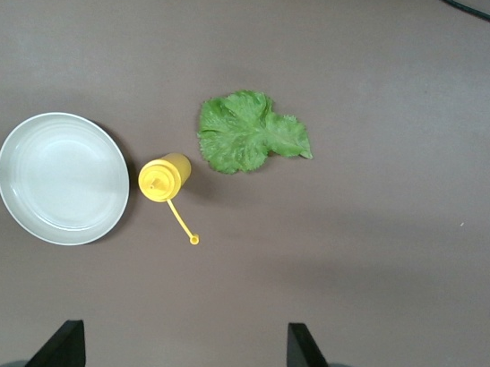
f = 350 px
Suppose a tracker confused the two and placed the green lettuce leaf @ x=240, y=131 at the yellow squeeze bottle @ x=162, y=176's location. In the image, is its error toward the left or right?
a) right
b) left
=> b)
If some code reports x(the green lettuce leaf @ x=240, y=131) > x(the yellow squeeze bottle @ x=162, y=176) for this photo, which way across the image, right or left, does its x-axis run?
a) right
b) left
=> a)
